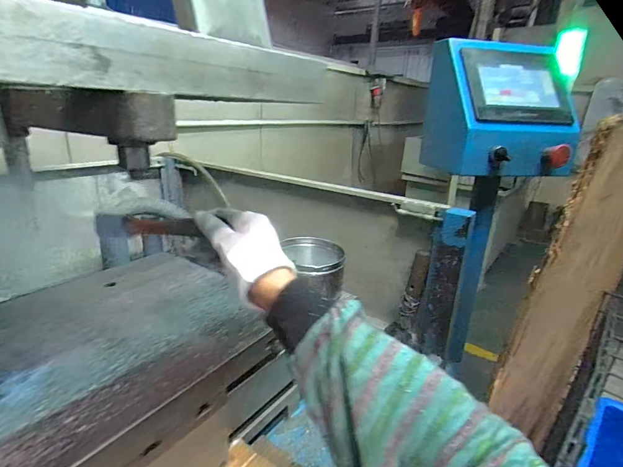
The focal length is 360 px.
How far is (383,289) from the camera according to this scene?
0.739 meters

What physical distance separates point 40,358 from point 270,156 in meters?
1.885

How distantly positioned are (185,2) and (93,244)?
87.4 centimetres

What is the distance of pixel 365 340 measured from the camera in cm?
28.6

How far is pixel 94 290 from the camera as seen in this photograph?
1.727 ft

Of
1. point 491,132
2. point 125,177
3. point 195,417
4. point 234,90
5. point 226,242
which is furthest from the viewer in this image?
point 125,177

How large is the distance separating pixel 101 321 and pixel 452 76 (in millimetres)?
706

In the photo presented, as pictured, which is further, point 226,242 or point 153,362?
point 153,362

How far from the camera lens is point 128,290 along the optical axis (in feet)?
1.756

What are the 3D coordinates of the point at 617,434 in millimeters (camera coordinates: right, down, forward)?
(558, 366, 653)

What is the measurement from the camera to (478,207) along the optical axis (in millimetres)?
749

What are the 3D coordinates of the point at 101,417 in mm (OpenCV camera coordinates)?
(-184, 161, 314)

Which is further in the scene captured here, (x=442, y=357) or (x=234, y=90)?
(x=442, y=357)

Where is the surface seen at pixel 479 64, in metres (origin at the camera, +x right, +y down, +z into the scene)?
(0.314, -0.315, 0.666)

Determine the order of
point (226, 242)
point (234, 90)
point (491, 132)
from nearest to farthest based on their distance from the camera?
point (234, 90) < point (226, 242) < point (491, 132)

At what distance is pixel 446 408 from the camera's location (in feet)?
0.828

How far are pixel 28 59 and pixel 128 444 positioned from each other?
0.992 feet

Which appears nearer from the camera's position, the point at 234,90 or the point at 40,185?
the point at 234,90

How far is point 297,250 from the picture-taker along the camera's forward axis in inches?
27.66

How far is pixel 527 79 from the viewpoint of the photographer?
2.204 ft

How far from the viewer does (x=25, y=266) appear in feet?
2.699

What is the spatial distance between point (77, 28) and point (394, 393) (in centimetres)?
28.9

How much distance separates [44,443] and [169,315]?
0.196 meters
